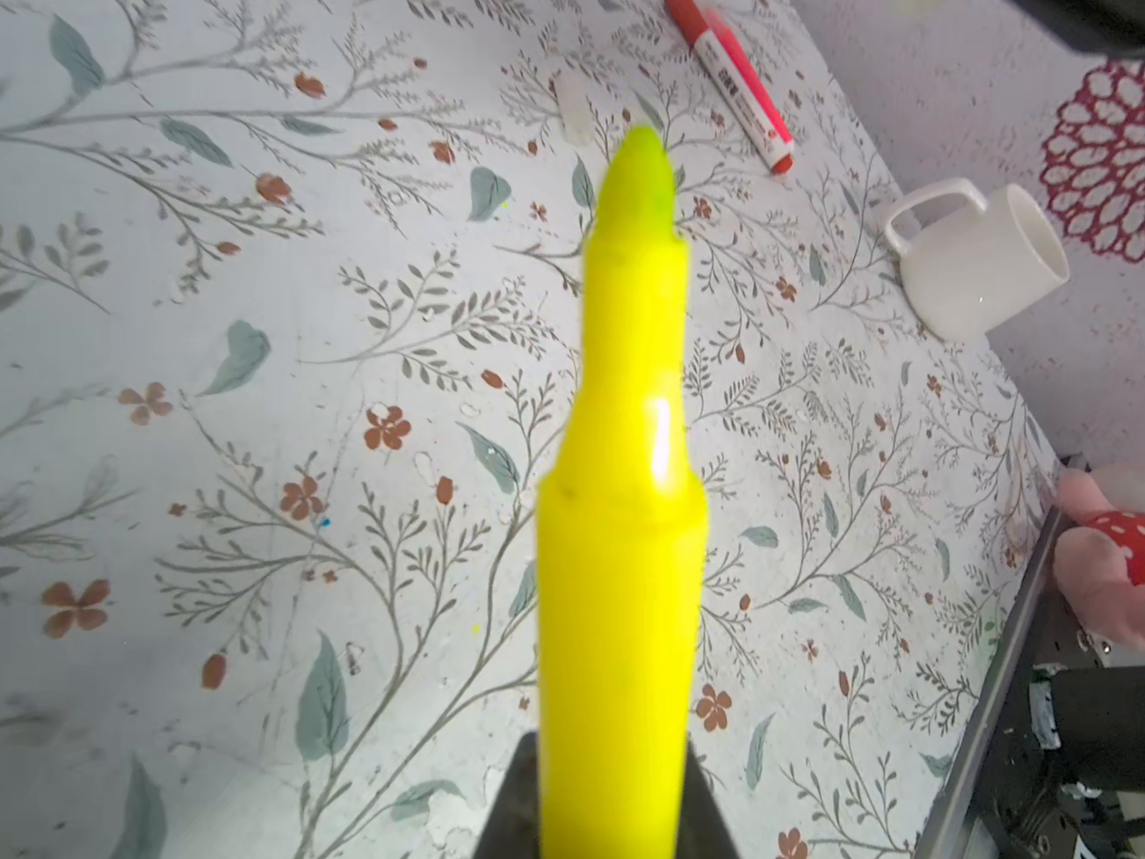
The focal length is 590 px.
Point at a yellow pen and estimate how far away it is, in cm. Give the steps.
Location: (619, 509)
Edges: (538, 542), (705, 542)
Span in the image = 705 - 538 = 167 px
True span ≈ 1.5 cm
Depth = focal length × true span / span in the image = 590 × 1.5 / 167 = 5.3 cm
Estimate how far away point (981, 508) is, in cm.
43.4
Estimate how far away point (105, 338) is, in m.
0.175
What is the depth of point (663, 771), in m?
0.060
